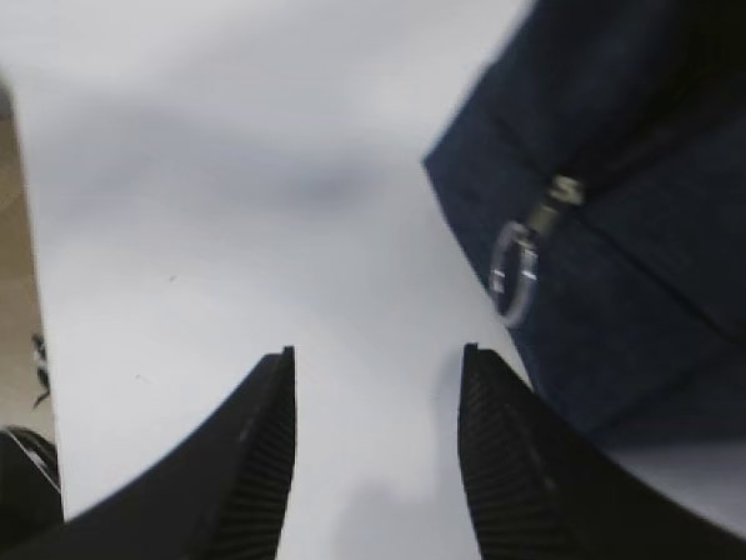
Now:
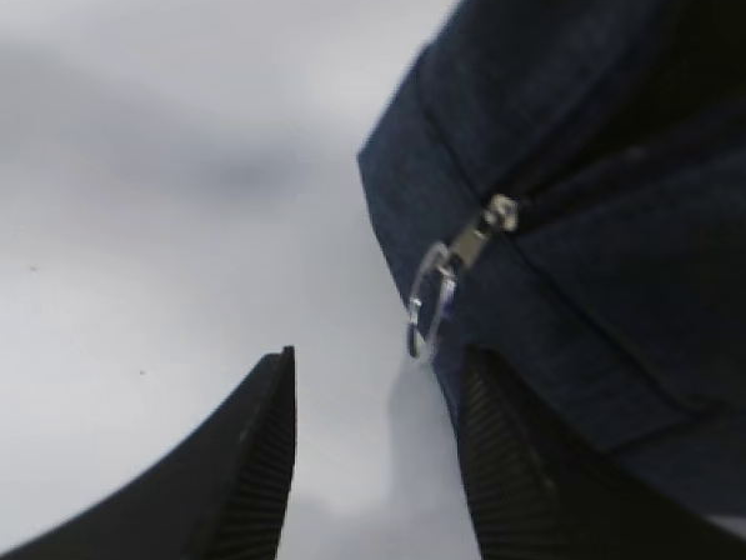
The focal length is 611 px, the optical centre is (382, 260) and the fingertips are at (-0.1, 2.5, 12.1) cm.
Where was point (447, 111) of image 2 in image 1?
[514, 116]
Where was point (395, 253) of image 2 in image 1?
[469, 236]
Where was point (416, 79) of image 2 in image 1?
[483, 94]
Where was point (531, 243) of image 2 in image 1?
[595, 212]
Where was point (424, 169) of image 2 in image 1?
[493, 164]
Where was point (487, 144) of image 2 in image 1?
[548, 137]
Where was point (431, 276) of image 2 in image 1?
[509, 249]
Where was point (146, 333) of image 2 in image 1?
[256, 323]
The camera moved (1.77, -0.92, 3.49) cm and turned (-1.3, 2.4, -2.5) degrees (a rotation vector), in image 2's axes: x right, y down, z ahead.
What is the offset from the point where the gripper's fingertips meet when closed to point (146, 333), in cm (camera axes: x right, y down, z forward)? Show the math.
Same point in image 1: (256, 323)
Lens distortion: small
Corrected for the turn = (256, 323) rotated by (1.3, -2.4, 2.5) degrees = (227, 303)
Shift in x = 227 - 146 = 81 px
Pixels from centre = 227 - 382 = -155 px
Depth = (focal length × move right - pixels from centre × move ahead) / shift = (611 × 1.77 - (-155) × 3.49) / 81 = (1081.47 - (-540.95)) / 81 = 1622.42 / 81 = 20.0 cm
Right of the camera = (x - centre x) × depth / focal length = (146 - 382) × 20.0 / 611 = -7.7 cm
Down from the camera = (y - centre y) × depth / focal length = (333 - 260) × 20.0 / 611 = 2.4 cm
From the fingertips = (right, down, depth) - fingertips = (-7.7, 2.4, 20.0) - (-0.1, 2.5, 12.1) = (-7.6, -0.1, 7.9) cm
Is that point where the fingertips would close? no
